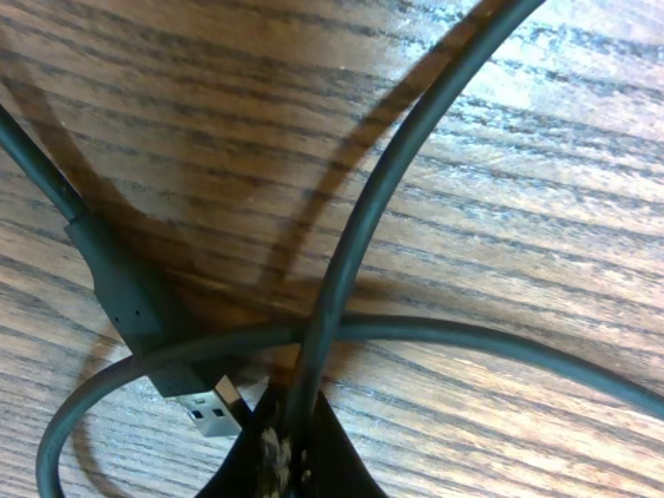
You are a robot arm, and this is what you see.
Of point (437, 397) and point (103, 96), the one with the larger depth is point (437, 397).
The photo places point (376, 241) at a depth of 82 millimetres.
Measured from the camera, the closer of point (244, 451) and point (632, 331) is point (244, 451).
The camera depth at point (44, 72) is 68 millimetres.
